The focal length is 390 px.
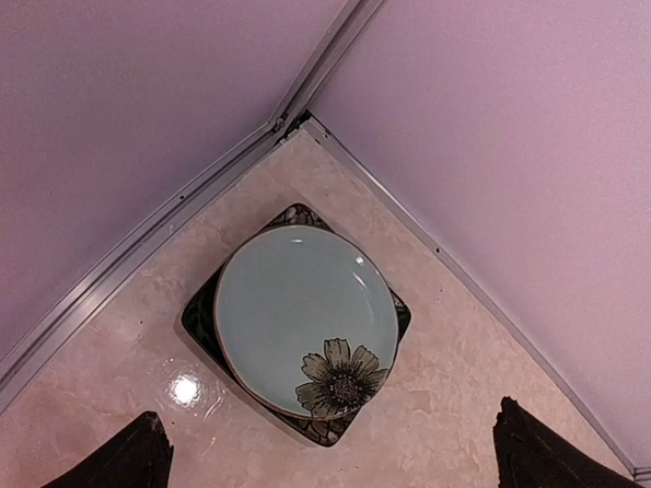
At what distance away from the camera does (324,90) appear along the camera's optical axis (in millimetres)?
505

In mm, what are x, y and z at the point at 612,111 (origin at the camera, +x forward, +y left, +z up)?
(318, -307, 142)

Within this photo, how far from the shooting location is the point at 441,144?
1.528ft

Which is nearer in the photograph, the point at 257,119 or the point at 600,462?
the point at 257,119

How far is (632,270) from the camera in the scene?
0.410m

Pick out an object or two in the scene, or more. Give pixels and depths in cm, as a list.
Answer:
- pale teal flower plate (303, 309): 38.2 cm
- black square plate (198, 320): 32.4 cm

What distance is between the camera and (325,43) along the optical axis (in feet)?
1.370

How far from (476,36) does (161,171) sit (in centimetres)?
35.4

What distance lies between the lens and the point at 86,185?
23.7cm

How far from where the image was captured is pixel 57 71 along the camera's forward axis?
0.451 ft

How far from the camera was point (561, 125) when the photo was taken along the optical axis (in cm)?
36.2

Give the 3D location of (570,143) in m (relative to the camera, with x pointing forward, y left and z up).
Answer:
(0.369, -0.279, 0.113)

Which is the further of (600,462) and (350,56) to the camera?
(600,462)

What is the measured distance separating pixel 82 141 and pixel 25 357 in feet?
0.679

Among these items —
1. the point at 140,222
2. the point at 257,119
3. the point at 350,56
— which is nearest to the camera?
the point at 140,222

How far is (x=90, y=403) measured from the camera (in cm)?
26.8

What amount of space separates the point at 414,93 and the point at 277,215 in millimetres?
222

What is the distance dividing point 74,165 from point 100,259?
6.77 inches
